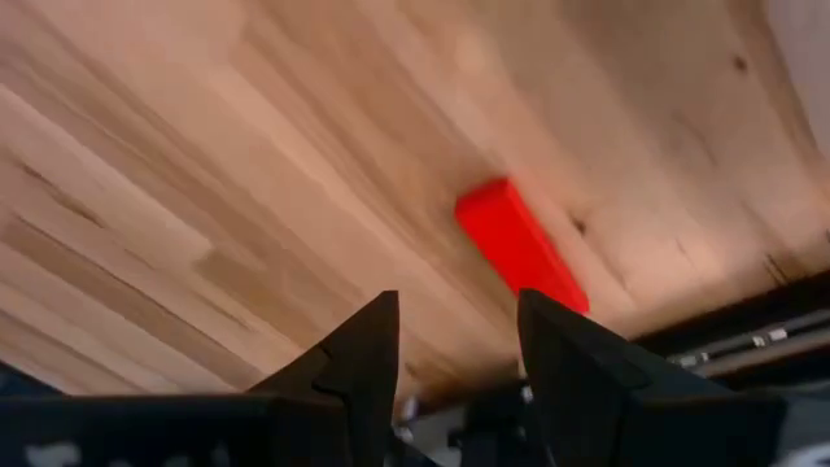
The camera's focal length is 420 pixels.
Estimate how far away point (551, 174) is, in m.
0.196
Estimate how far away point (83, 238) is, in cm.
27.0
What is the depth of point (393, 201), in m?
0.218
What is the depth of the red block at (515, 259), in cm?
21.0
